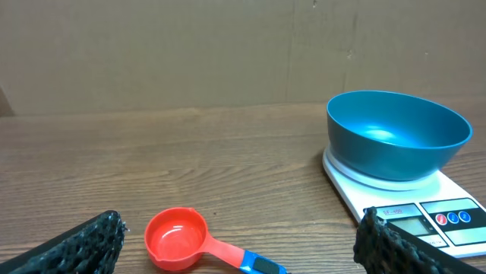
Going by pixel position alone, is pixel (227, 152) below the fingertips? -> no
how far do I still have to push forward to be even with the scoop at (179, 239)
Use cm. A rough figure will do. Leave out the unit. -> 12
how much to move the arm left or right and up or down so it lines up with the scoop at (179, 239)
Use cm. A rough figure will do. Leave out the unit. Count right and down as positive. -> (-7, 15)
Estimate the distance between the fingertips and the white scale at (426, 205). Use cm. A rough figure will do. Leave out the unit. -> 30
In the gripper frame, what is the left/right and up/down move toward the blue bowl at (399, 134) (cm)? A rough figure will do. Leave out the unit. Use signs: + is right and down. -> (24, 9)
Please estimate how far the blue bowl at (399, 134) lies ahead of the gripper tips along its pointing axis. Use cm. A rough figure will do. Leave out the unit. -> 27
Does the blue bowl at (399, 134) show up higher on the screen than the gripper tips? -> yes
